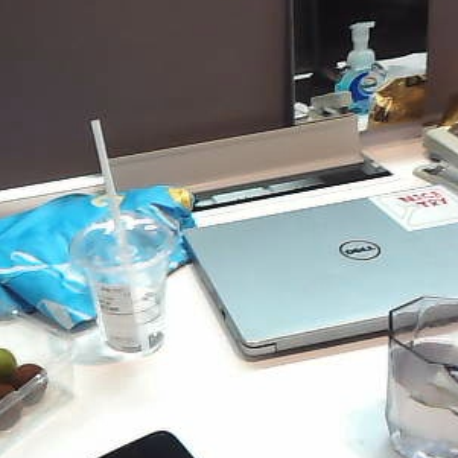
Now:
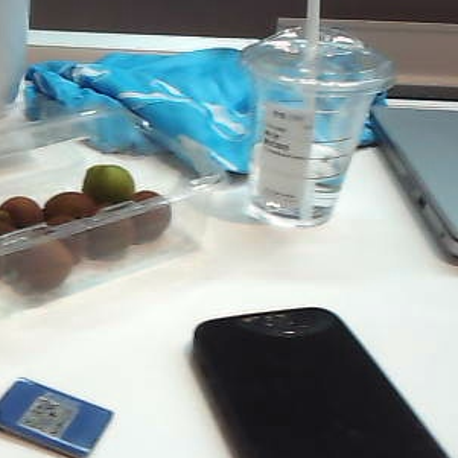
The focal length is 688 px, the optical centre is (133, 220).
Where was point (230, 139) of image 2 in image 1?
[81, 292]
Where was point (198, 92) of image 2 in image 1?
[49, 253]
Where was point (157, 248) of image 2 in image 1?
[42, 407]
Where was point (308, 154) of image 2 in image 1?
[133, 310]
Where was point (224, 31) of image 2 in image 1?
[61, 173]
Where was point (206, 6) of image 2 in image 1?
[42, 158]
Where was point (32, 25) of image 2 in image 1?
out of view
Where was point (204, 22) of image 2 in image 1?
[43, 170]
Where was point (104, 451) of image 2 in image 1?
out of view
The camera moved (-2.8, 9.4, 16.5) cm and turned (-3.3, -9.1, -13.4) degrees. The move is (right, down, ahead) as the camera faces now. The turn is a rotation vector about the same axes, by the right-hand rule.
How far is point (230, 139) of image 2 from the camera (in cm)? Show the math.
In image 1: (81, 292)
Lens distortion: small
Without the rotation = (81, 292) rotated by (3.3, 9.1, 13.4) degrees = (179, 251)
Shift in y = 251 - 139 = 112 px
Pixels from centre = 251 - 220 = 31 px
Depth = (focal length × move down - pixels from centre × move ahead) / shift = (688 × 9.4 - 31 × 16.5) / 112 = (6467.2 - 511.5) / 112 = 5955.7 / 112 = 53.2 cm
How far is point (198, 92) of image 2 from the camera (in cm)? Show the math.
In image 1: (49, 253)
Lens distortion: small
Without the rotation = (49, 253) rotated by (3.3, 9.1, 13.4) degrees = (157, 206)
Shift in y = 206 - 92 = 114 px
Pixels from centre = 206 - 220 = -14 px
Depth = (focal length × move down - pixels from centre × move ahead) / shift = (688 × 9.4 - (-14) × 16.5) / 114 = (6467.2 - (-231)) / 114 = 6698.2 / 114 = 58.8 cm
